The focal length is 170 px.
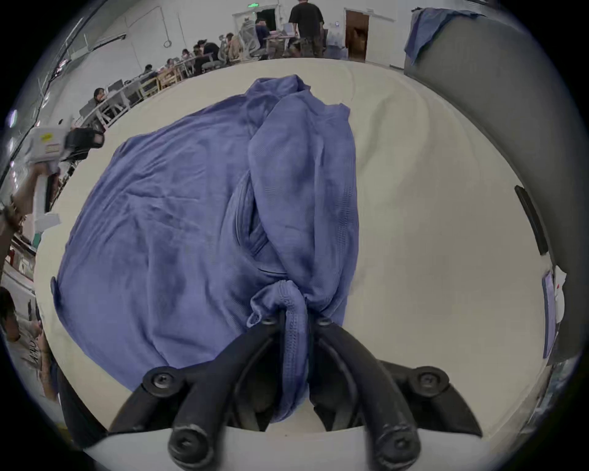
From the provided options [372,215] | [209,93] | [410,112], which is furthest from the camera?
[209,93]

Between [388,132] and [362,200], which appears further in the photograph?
[388,132]

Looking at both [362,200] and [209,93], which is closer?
[362,200]

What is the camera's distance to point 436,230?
0.409 ft

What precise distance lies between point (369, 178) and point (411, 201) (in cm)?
4.7

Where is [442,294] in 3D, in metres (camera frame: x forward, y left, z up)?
(0.100, -0.118, -0.047)

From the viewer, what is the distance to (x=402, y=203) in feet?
0.456

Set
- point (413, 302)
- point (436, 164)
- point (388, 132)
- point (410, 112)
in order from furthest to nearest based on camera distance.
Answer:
1. point (410, 112)
2. point (388, 132)
3. point (436, 164)
4. point (413, 302)

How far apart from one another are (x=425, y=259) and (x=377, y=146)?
0.471 feet

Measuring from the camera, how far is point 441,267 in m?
0.109

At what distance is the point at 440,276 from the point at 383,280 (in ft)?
0.181

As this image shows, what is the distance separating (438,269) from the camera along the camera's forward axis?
0.357 feet

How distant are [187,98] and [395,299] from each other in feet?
2.145

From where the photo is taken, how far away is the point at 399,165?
0.163 metres

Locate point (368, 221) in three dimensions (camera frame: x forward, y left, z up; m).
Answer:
(0.130, -0.059, 0.011)

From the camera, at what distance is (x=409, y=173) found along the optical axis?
158 mm

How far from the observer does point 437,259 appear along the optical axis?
0.369ft

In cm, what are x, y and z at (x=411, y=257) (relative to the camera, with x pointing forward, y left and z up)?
(11.6, -9.1, -1.7)

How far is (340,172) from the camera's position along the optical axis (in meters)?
0.121

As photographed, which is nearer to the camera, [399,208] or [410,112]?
[399,208]

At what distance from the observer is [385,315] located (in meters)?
0.103

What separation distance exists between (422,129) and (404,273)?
0.895ft

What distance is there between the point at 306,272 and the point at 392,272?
6.5cm
